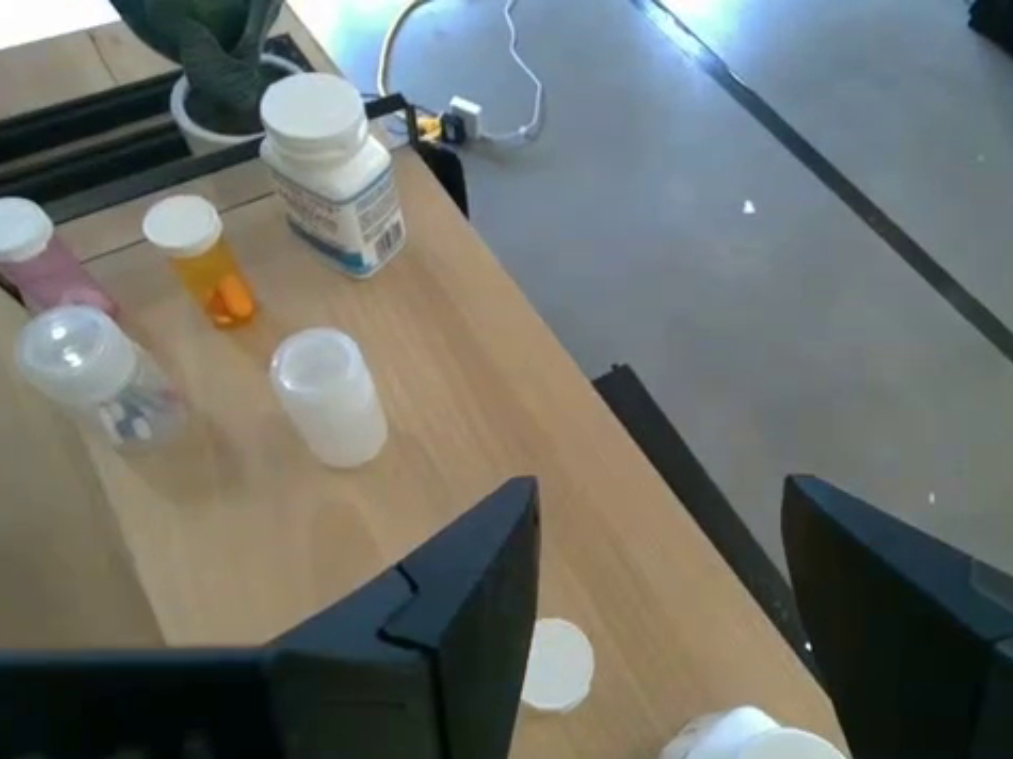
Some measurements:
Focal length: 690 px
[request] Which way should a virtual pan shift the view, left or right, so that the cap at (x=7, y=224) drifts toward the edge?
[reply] right
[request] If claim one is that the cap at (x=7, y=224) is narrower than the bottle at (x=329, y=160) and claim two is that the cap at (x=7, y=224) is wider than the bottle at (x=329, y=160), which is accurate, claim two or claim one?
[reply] claim one
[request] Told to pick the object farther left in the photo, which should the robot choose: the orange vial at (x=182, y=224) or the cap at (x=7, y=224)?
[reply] the cap
